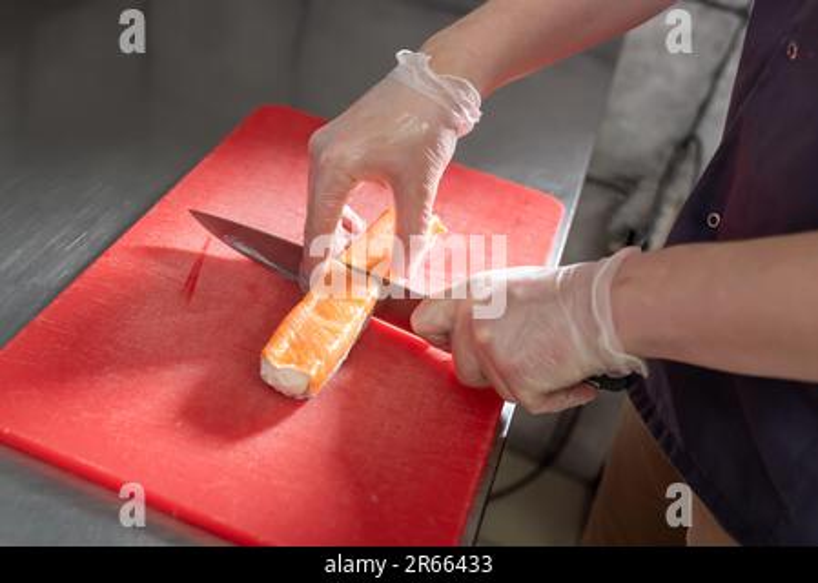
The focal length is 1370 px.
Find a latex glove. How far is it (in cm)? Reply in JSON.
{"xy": [532, 332], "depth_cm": 89.3}
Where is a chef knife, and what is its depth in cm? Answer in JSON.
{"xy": [292, 261], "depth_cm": 97.8}
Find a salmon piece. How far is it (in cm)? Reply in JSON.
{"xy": [330, 316], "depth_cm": 92.3}
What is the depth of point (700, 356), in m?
0.823
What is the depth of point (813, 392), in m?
0.852
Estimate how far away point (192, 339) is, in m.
0.924
